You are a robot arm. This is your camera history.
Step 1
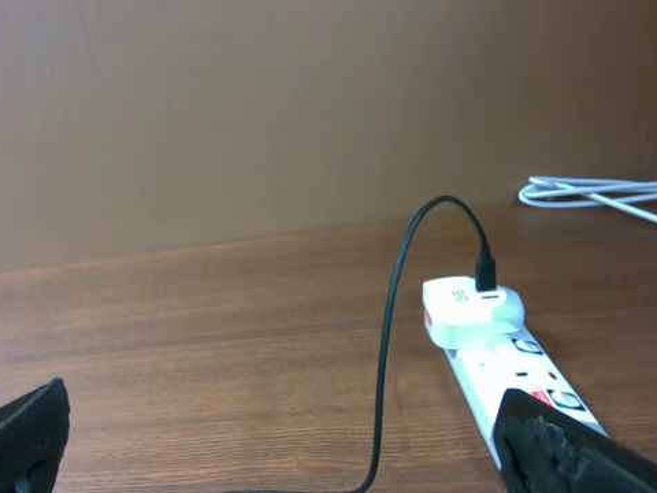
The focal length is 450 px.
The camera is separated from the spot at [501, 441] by 3.8 in.
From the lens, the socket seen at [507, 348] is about 13.4 in away.
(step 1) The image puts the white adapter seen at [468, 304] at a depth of 13.6 in.
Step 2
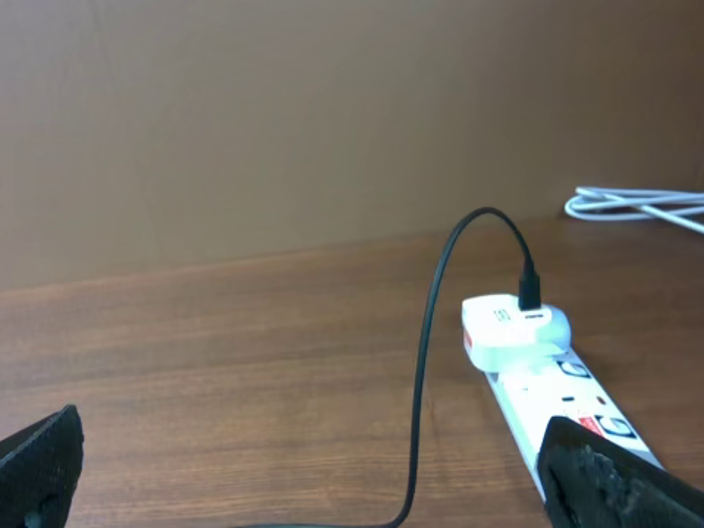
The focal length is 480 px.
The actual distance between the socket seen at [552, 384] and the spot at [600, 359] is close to 3.3 in.
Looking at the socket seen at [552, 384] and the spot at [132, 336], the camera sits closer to the socket seen at [552, 384].
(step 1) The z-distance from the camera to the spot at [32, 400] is 3.0 in.
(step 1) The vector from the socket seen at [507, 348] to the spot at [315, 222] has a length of 13.6 in.
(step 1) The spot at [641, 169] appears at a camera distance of 25.2 in.
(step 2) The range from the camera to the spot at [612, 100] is 22.8 in.
